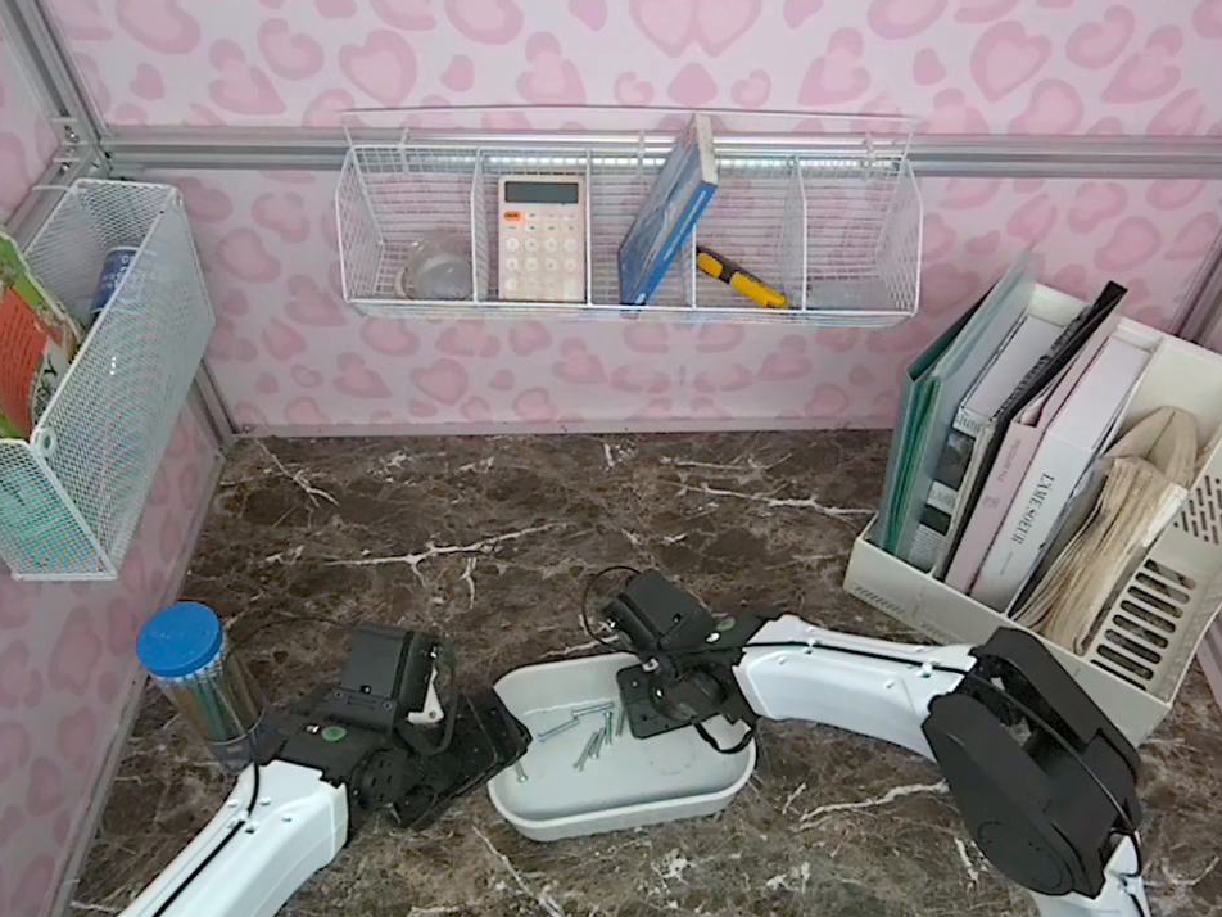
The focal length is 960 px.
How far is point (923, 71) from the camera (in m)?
0.934
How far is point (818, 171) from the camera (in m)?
0.970
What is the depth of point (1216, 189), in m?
1.026
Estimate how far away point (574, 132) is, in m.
0.972
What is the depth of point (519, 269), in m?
0.972
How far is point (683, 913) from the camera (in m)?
0.851
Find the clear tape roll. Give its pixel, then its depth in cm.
(426, 275), 95.9 cm
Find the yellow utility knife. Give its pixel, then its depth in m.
(746, 283), 0.994 m
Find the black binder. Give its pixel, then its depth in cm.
(1006, 364), 94.0 cm
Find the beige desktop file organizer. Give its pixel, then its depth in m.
(1081, 480), 0.877 m
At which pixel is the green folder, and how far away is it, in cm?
(940, 380), 83.0 cm
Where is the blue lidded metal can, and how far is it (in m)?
(193, 656), 0.789 m
